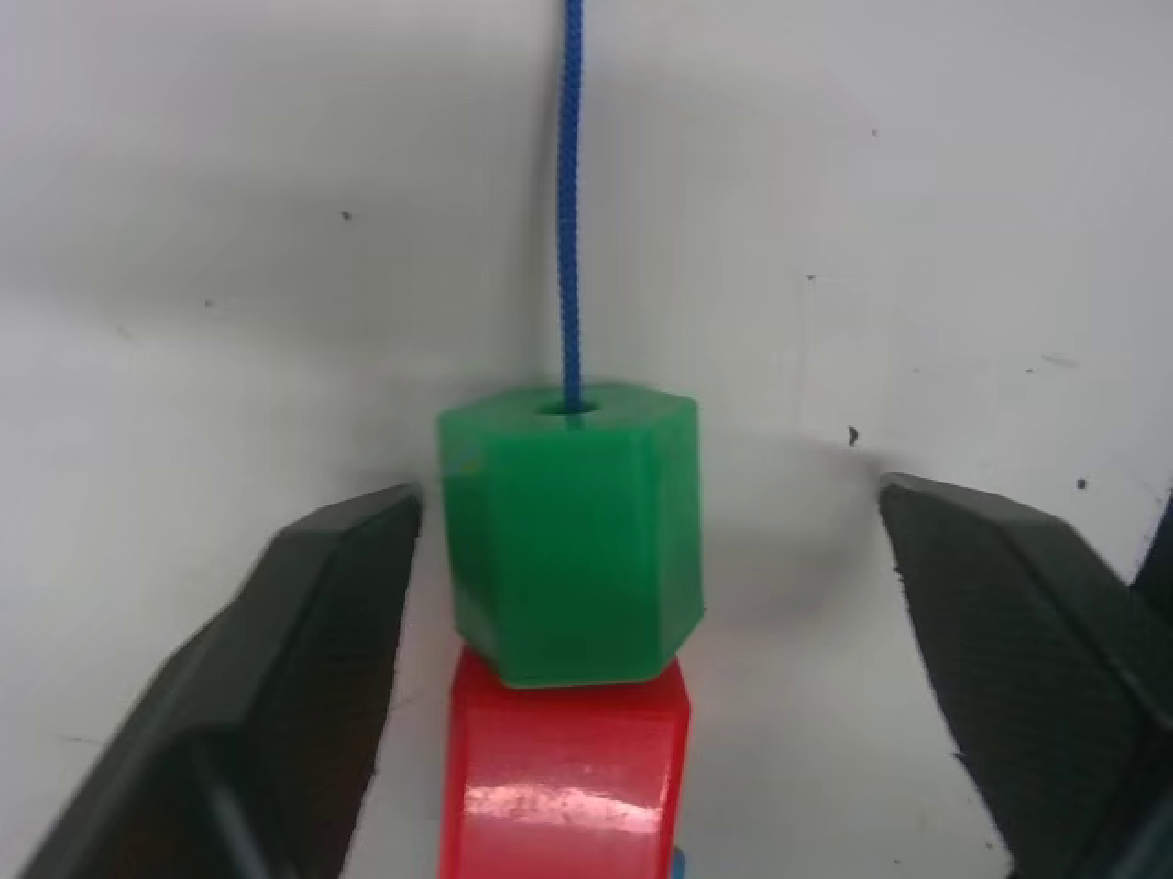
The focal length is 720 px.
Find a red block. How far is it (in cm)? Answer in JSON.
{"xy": [565, 779], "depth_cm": 8.8}
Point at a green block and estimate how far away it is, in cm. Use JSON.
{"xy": [570, 528], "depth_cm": 7.9}
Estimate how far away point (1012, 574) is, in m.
0.07
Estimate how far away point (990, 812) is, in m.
0.07
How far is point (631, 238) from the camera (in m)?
0.10
